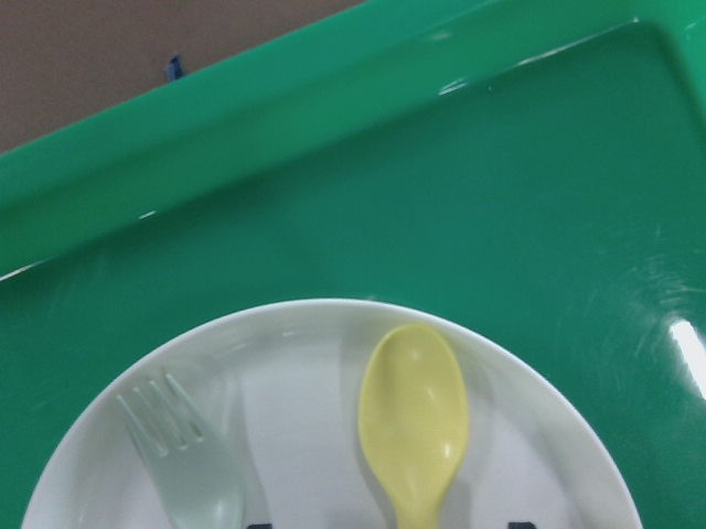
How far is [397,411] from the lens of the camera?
0.160 metres

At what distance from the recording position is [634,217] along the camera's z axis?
6.74 inches

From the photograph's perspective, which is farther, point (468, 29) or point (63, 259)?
point (63, 259)

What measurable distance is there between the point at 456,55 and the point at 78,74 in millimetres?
127

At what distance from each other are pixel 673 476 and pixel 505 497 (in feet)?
0.190

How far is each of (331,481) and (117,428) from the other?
7.1cm

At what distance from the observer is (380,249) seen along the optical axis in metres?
0.172

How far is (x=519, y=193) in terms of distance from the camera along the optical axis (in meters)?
0.172

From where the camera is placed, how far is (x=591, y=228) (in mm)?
171

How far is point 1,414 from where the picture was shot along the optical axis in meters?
0.174

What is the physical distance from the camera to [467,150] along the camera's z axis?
6.75 inches

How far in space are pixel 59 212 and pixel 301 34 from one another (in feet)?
0.290

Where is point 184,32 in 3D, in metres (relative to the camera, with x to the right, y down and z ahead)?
(-0.057, -0.080, 0.174)

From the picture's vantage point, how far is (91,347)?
0.173m

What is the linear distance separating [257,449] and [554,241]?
0.121 m

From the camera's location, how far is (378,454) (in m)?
0.160

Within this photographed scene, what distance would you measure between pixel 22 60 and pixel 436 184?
0.148m

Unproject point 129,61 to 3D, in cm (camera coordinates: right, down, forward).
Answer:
(-7.6, -7.0, 17.4)

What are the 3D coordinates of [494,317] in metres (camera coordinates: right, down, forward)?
(0.048, 0.017, 0.172)

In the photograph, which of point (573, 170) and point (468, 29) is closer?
point (468, 29)

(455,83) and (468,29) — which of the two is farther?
(455,83)
